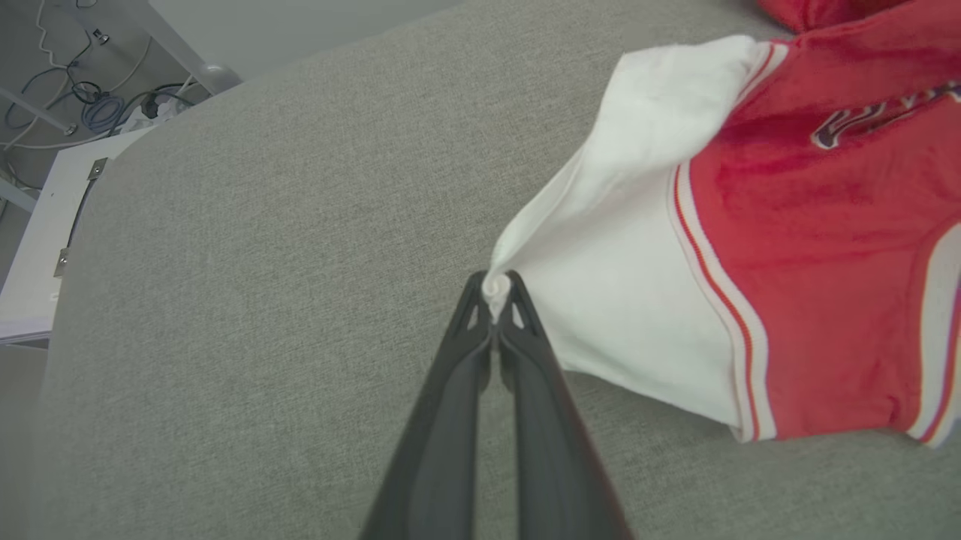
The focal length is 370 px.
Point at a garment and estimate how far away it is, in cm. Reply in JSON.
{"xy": [732, 248], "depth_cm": 15.7}
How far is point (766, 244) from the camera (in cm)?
15.8
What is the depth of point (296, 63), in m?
0.294
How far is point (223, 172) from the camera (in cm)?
24.4
